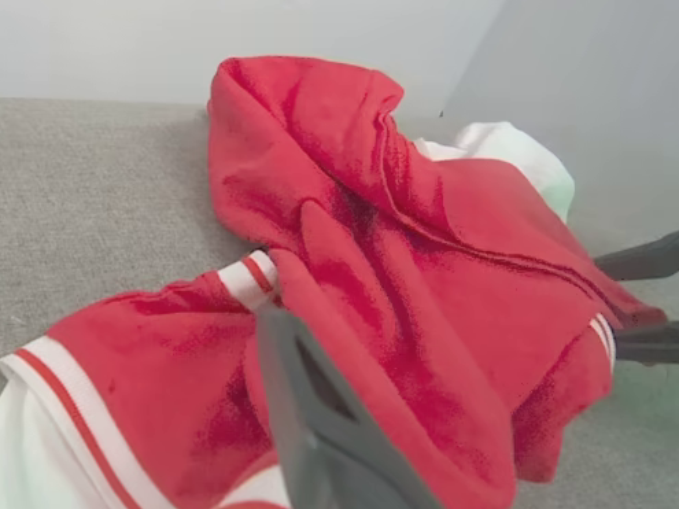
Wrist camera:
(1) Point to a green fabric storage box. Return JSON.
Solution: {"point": null}
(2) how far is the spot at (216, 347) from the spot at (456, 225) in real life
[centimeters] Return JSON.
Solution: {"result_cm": 10.1}
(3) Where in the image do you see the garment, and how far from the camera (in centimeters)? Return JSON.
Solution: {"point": [399, 225], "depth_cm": 26.3}
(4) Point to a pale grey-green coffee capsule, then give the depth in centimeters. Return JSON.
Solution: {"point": null, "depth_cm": null}
